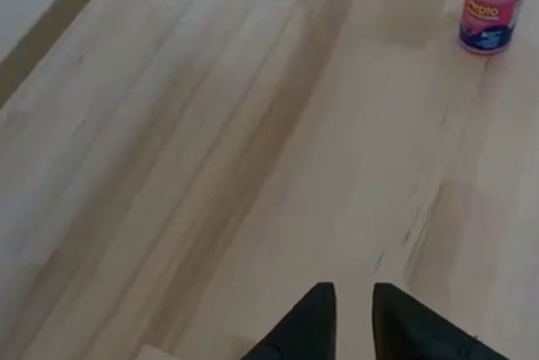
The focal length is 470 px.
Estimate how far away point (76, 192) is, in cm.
33.3
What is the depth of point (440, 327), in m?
0.081
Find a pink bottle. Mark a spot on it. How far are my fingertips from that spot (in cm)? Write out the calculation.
Where the fingertips would meet: at (361, 309), depth ≈ 11.0 cm
Pink bottle: at (493, 7), depth ≈ 30.2 cm
Ahead = object depth − fingertip depth = 30.2 − 11.0 = 19.2 cm
Right of the fingertips ≈ 10.5 cm
Down from the fingertips ≈ -16.3 cm
Distance = √(ahead² + right² + down²) = √(19.2² + 10.5² + (-16.3)²) = 27.3 cm
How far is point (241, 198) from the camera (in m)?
0.312
